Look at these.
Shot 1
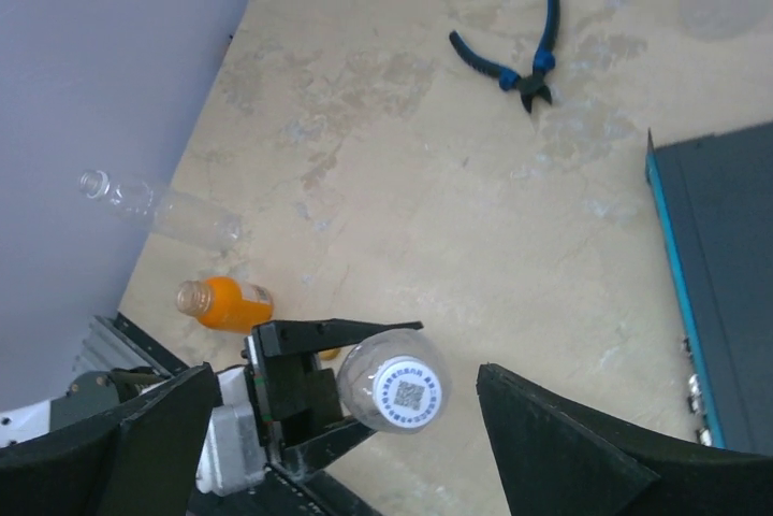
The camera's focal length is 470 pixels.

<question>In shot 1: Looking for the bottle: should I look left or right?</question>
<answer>left</answer>
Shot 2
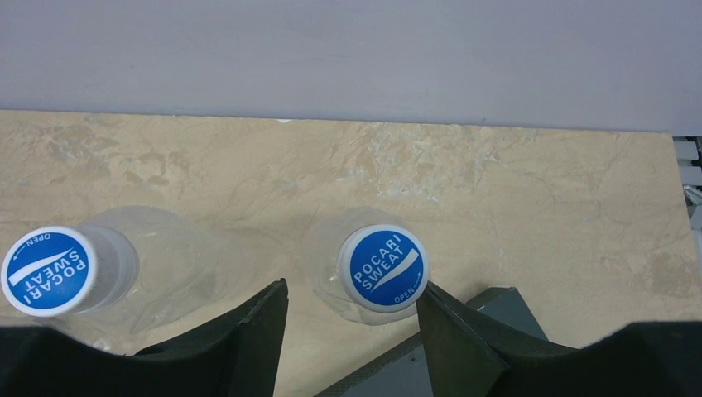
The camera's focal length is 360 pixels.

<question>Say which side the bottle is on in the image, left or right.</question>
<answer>left</answer>
